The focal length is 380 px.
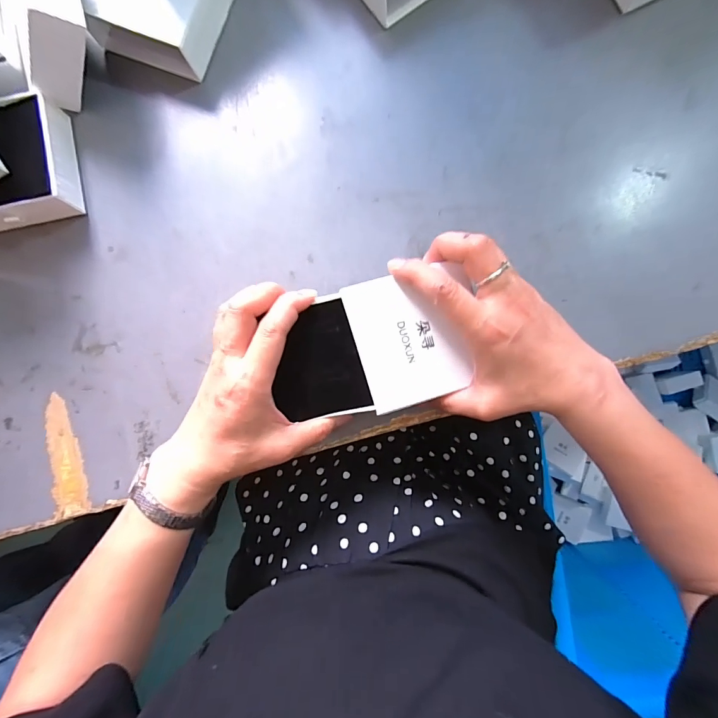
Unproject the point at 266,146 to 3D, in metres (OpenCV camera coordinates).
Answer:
(-0.079, -0.183, 0.332)

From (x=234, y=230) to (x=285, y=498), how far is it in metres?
0.261

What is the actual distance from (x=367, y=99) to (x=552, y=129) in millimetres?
161

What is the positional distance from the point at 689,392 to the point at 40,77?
1.349 metres

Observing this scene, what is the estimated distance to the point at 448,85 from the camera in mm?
322

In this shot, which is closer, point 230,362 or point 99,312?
point 230,362

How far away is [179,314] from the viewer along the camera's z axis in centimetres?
32.2

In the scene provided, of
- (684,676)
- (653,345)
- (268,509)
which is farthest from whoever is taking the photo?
(268,509)

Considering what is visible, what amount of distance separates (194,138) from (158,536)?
319 millimetres

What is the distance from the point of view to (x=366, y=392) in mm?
271

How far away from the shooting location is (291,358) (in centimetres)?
27.1

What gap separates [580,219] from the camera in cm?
31.6

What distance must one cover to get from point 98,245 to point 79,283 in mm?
36

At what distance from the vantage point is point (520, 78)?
1.053 feet

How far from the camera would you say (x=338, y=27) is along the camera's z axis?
33.8 cm

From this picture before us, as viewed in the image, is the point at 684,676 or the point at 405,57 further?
the point at 405,57

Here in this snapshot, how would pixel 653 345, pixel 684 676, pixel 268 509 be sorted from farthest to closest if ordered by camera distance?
pixel 268 509, pixel 653 345, pixel 684 676

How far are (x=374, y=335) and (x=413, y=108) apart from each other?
0.208 meters

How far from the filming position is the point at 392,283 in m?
0.257

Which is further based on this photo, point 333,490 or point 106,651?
point 333,490

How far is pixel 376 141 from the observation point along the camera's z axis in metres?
0.324

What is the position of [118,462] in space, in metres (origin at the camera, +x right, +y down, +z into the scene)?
(-0.198, 0.086, 0.320)

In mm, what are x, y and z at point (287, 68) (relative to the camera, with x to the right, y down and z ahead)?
(-62, -255, 338)
